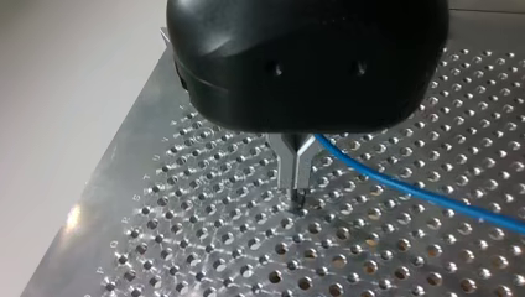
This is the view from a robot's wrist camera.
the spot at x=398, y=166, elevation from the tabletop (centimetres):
0.0
